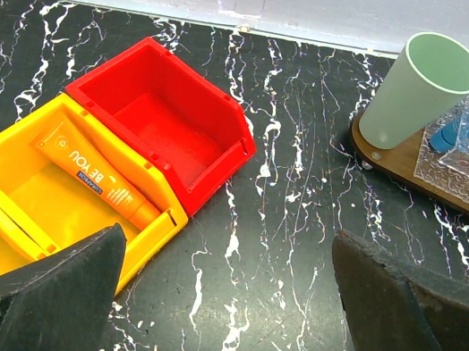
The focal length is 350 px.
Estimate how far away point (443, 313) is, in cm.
7.0
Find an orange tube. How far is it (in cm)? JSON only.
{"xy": [59, 140], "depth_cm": 35.7}
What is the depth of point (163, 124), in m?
0.451
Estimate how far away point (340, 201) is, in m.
0.450
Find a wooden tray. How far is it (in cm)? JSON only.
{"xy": [396, 162], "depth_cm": 45.9}
